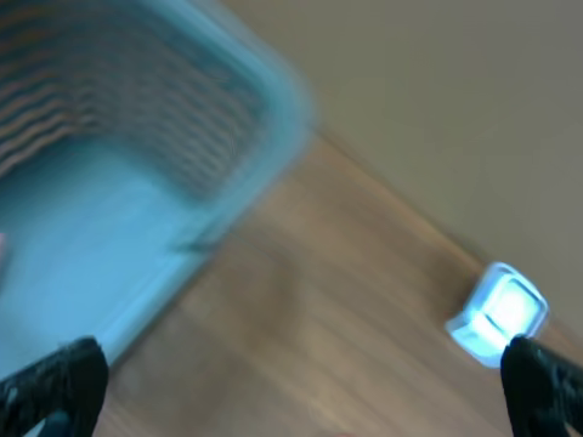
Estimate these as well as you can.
- The point at (364, 378) and the point at (480, 250): which of them is farther from the lens?
- the point at (480, 250)
- In three-dimensional space, how far apart are the point at (414, 264) and the point at (386, 154)?
- 19 cm
- What's nearer the camera in this picture, the point at (95, 415) or the point at (386, 154)?
- the point at (95, 415)
- Of the point at (66, 379) and the point at (148, 154), which has the smaller depth?
- the point at (66, 379)
- Determine whether the point at (414, 264) is positioned at a distance of less than 40 cm from the camera. Write 1 for yes and 0 for no.
- 0
- How long would a straight line from the point at (364, 378) to the point at (148, 154) be?
- 42 cm
- how far is it the point at (480, 250) to the point at (95, 415)
- 68 cm
